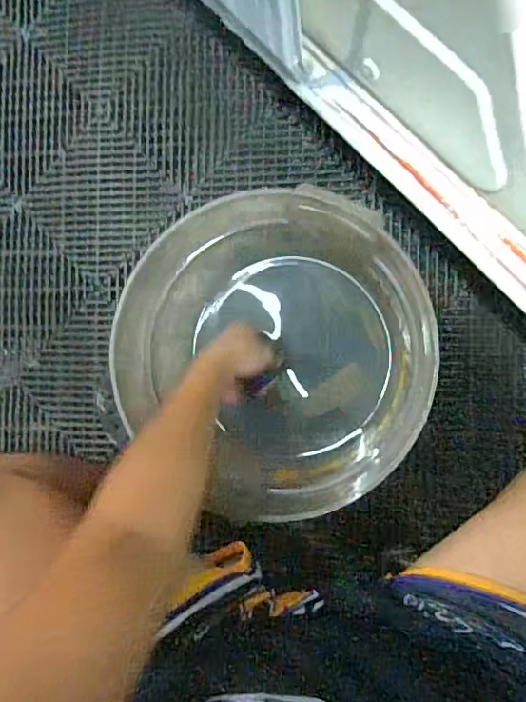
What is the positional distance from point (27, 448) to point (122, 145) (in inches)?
19.69

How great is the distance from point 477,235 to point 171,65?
583 mm

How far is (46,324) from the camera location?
0.865 metres

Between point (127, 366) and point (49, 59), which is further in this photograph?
point (49, 59)

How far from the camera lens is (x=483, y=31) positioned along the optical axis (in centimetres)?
34.8

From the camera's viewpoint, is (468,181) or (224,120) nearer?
(468,181)

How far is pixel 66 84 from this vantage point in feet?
2.853

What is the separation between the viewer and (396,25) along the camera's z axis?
404 mm

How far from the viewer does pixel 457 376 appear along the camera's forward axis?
0.774m

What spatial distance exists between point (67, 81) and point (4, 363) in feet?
1.524

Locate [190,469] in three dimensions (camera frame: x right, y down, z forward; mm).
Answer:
(-58, 96, 436)

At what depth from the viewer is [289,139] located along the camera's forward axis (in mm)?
811

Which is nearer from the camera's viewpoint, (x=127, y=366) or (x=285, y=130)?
(x=127, y=366)

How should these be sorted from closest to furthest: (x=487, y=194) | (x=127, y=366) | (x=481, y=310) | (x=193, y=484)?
(x=193, y=484) < (x=487, y=194) < (x=127, y=366) < (x=481, y=310)

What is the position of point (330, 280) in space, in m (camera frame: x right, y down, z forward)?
(0.094, -0.097, 0.745)

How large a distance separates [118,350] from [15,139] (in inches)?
21.79

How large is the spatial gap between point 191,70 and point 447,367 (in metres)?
0.595

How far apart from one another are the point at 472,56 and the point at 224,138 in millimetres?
512

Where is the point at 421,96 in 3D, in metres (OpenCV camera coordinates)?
(0.132, -0.211, 0.448)

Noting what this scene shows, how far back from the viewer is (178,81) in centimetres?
84.0

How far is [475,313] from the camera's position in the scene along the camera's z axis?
0.766 meters

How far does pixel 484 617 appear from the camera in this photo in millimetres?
490

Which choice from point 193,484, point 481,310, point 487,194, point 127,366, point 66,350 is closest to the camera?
point 193,484
